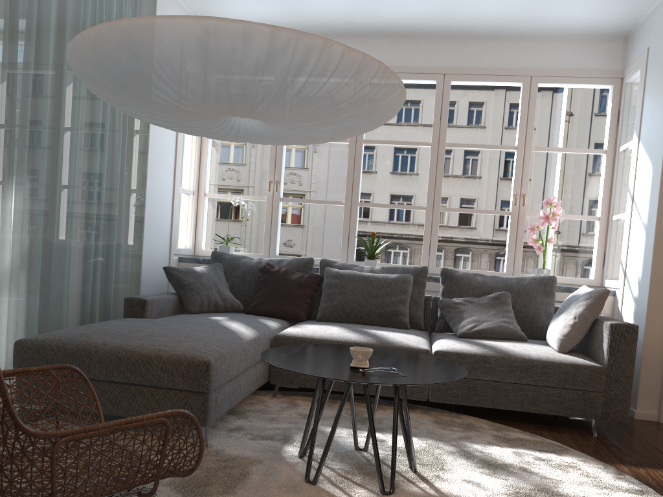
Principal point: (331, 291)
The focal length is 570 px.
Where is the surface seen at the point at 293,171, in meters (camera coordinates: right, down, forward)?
(-4.11, -13.08, 62.16)

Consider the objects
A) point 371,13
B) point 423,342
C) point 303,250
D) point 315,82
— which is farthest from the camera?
point 303,250

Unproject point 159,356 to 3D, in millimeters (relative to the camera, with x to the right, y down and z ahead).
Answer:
(-765, 288, 2548)

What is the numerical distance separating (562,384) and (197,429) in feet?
7.64

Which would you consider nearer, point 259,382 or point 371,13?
point 259,382

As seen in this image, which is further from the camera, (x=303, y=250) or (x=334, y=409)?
(x=303, y=250)

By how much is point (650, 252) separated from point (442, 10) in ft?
7.50

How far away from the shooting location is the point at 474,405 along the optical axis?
3.30 m

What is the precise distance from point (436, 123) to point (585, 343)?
2195mm

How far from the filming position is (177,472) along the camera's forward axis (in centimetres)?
164

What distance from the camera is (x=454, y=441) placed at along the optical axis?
2892 millimetres

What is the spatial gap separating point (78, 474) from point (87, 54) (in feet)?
5.08

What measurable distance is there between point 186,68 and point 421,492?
5.86ft

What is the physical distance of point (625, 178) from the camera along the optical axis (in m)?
24.6

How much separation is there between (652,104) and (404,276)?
2.02m

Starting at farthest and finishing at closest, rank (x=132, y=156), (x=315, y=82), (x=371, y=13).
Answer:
(x=371, y=13), (x=132, y=156), (x=315, y=82)

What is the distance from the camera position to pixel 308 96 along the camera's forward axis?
217 centimetres

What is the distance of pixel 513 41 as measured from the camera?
4626mm

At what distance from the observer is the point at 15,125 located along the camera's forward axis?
9.23 ft

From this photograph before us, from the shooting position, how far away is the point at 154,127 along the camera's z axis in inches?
166

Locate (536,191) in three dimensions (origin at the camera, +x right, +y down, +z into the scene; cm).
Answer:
(1943, -952, 5429)

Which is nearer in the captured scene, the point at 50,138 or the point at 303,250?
the point at 50,138

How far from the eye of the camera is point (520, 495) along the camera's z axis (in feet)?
7.39
